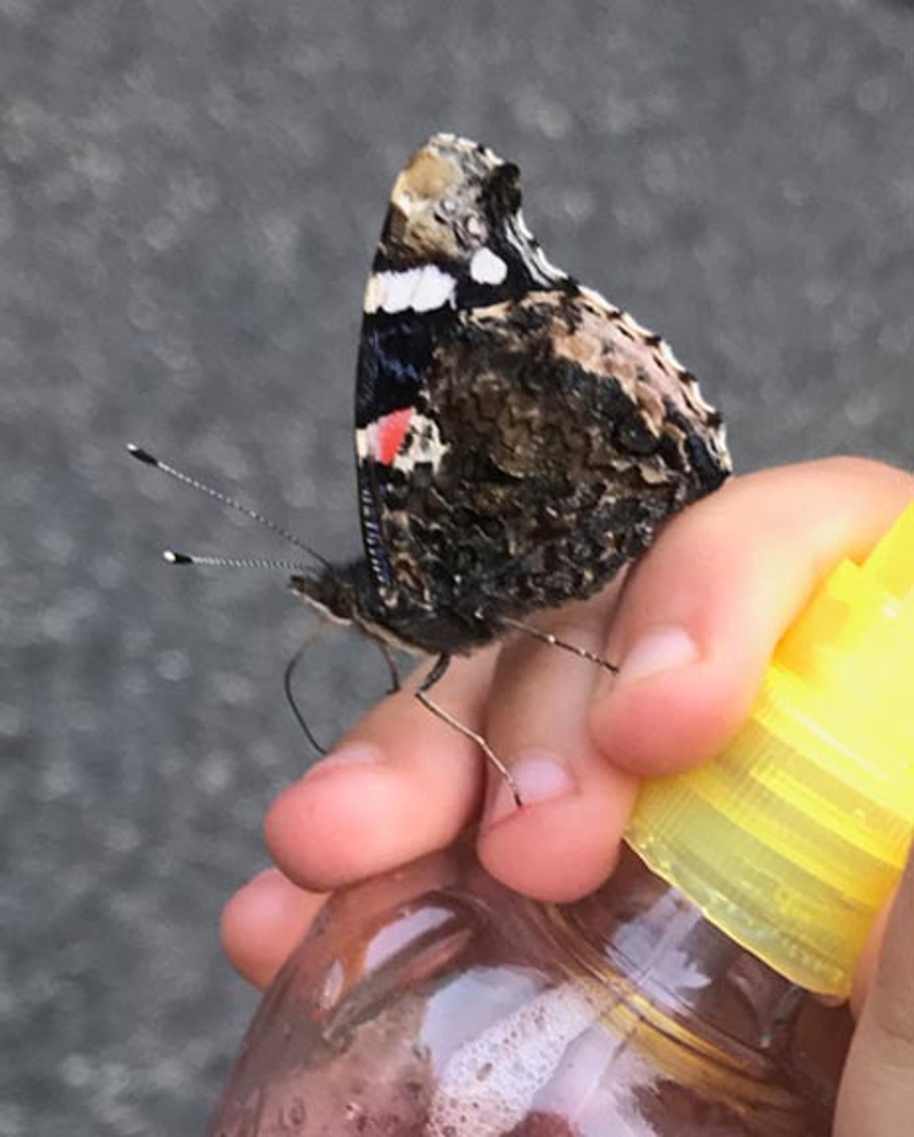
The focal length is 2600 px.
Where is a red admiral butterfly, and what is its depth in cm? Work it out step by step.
Location: (498, 425)
Endpoints: (492, 152), (498, 762)
Span in pixels = √((498 - 492)² + (762 - 152)²) = 610 px
Real span ≈ 4.0 cm
Distance from the camera = focal length · real span / span in pixels = 2600 · 4.0 / 610 = 17.0 cm
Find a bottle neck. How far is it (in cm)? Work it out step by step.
Location: (695, 985)
Endpoints: (565, 907), (837, 1076)
Span in pixels = √((837 - 565)² + (1076 - 907)²) = 320 px
Real span ≈ 1.9 cm
Distance from the camera = focal length · real span / span in pixels = 2600 · 1.9 / 320 = 15.4 cm
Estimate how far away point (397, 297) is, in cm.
16.8
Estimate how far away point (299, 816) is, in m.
0.166
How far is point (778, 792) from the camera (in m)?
0.141
